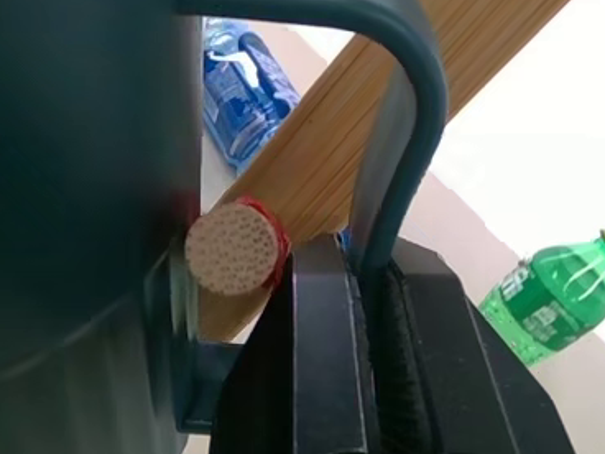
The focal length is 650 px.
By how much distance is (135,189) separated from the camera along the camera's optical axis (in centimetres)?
7.0

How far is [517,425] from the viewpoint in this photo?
6.2 centimetres

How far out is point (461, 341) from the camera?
0.220ft

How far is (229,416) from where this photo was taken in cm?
6.4

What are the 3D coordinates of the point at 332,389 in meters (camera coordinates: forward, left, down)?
(0.062, -0.003, 0.015)

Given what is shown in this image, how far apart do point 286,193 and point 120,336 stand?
46mm

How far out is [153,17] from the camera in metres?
0.062

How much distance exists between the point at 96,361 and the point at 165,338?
14 millimetres

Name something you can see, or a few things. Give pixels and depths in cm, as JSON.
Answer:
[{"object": "red-tipped peg", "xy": [235, 249], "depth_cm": 8.4}]

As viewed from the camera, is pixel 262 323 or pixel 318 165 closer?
pixel 262 323

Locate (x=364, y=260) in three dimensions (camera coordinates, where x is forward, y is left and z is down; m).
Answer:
(0.081, -0.008, 0.004)

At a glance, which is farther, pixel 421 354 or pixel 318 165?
pixel 318 165

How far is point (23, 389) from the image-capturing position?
0.072 meters

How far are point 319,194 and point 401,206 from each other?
4.0 centimetres

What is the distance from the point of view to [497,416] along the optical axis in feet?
0.202

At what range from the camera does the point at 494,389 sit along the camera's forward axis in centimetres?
6.3

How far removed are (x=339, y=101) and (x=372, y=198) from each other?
0.034 m
